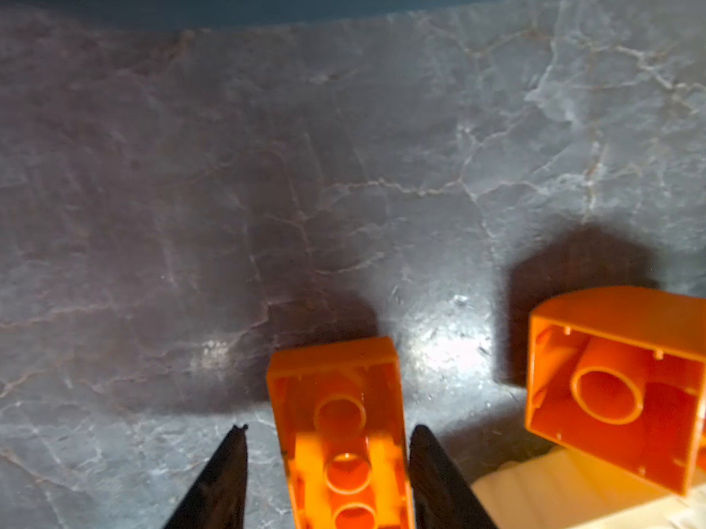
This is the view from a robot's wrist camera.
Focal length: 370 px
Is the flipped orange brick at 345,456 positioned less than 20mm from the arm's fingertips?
yes
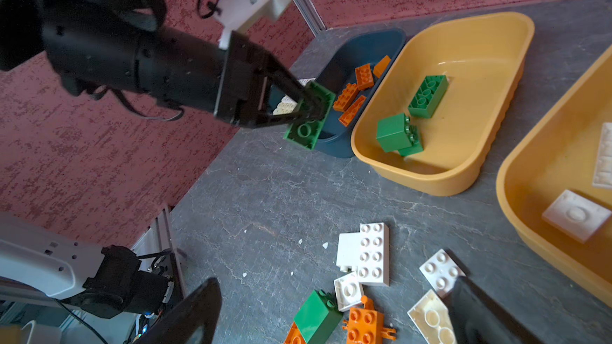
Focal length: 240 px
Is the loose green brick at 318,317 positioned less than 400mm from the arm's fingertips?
yes
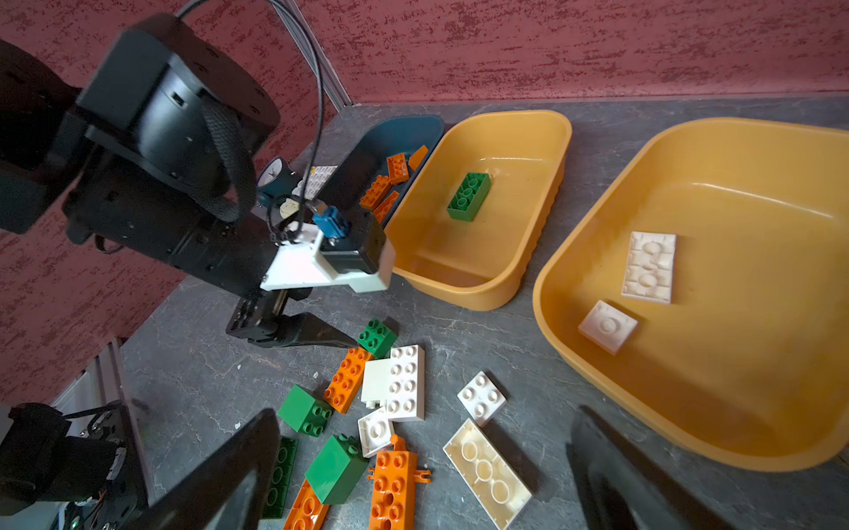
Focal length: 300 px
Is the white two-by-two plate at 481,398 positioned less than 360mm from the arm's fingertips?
yes
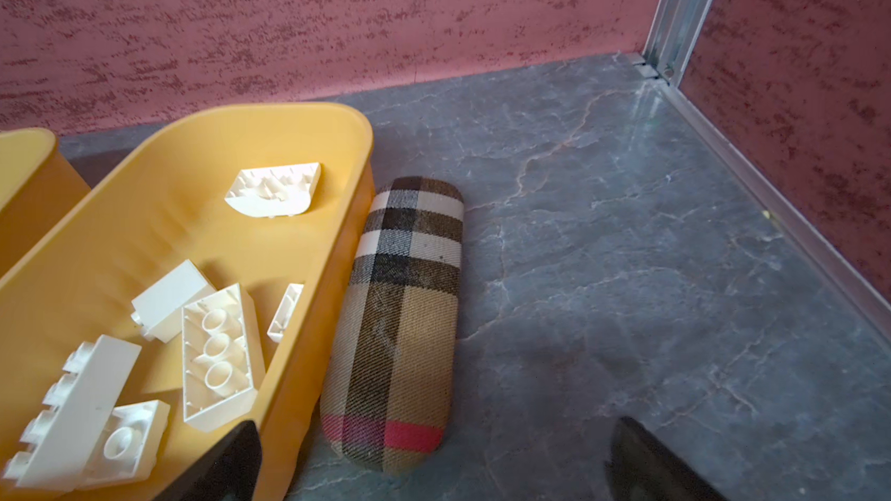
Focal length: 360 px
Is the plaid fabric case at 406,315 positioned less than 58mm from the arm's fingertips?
no
